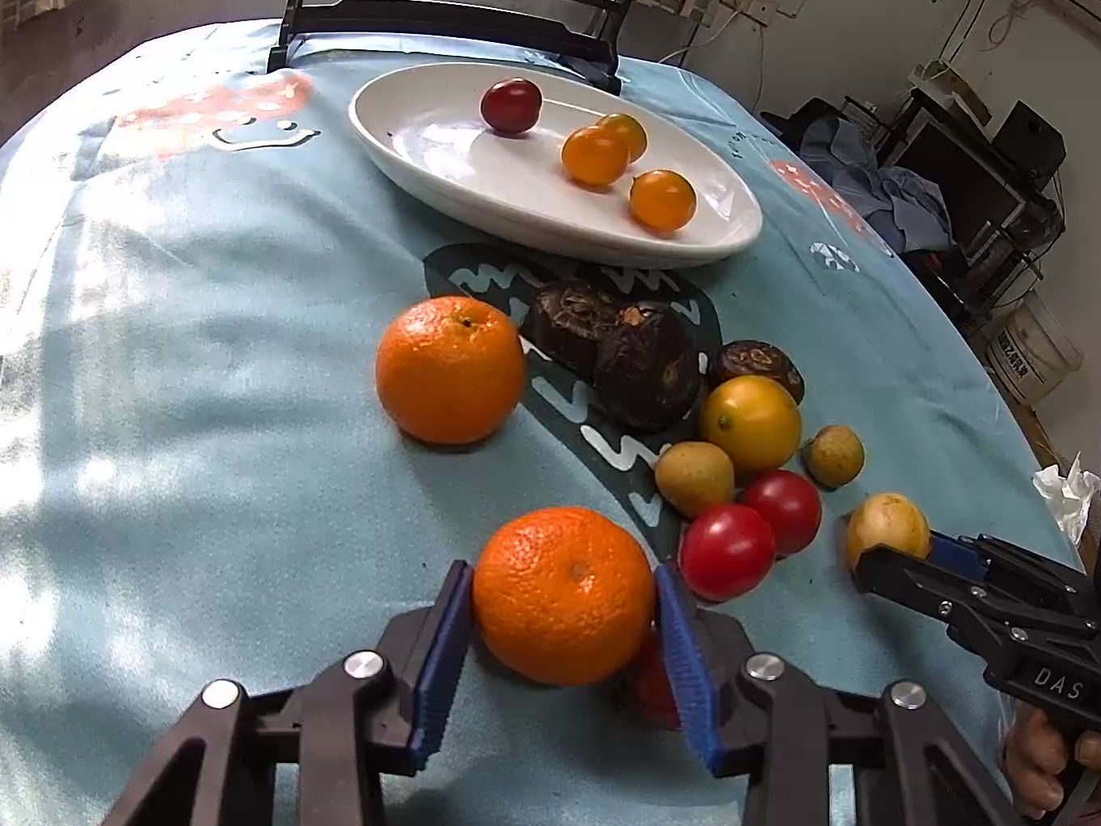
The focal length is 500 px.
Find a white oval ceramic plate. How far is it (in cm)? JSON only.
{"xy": [421, 127], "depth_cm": 25.6}
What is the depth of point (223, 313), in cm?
15.0
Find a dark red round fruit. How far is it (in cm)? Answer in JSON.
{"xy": [789, 503], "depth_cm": 15.5}
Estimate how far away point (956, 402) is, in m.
0.287
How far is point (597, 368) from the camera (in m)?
0.167
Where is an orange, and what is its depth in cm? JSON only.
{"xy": [564, 594], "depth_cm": 10.3}
